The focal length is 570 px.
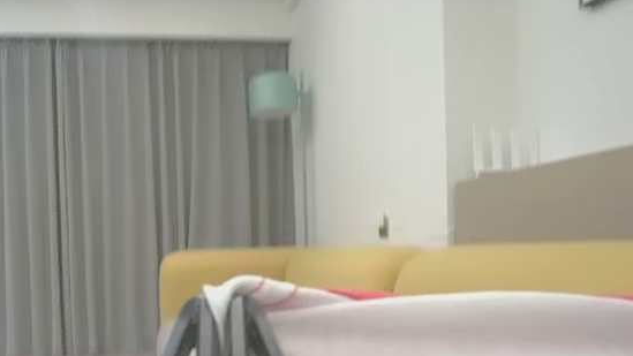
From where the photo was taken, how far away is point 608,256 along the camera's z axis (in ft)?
3.50

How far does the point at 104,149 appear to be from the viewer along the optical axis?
3505 mm

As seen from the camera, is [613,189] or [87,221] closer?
[613,189]

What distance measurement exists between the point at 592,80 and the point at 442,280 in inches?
32.91

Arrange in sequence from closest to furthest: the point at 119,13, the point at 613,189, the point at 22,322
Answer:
the point at 613,189, the point at 22,322, the point at 119,13

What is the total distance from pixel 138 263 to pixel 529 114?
2.40 metres

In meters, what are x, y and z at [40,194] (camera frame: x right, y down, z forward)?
(-1.711, 0.082, 3.341)

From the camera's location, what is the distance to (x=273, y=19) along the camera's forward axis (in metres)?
3.93

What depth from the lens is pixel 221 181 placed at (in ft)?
12.18

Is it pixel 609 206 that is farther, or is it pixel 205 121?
pixel 205 121

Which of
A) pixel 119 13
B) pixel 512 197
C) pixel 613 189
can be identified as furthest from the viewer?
pixel 119 13

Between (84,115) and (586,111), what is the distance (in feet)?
9.12

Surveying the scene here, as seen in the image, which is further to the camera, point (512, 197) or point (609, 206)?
point (512, 197)

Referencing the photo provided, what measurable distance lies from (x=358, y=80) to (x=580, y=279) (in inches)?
74.38

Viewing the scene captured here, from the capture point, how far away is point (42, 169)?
132.39 inches

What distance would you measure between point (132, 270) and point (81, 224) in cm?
43.4

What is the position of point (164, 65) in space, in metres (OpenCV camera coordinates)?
(-0.984, -0.732, 3.702)

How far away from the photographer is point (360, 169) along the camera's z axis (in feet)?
9.06

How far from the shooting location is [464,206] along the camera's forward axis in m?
1.96

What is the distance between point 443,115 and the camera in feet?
6.76

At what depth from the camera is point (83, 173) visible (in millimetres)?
3442

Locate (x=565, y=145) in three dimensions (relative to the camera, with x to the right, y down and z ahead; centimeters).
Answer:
(76.7, -9.0, 194.7)

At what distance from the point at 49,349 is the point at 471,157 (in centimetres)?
270.7
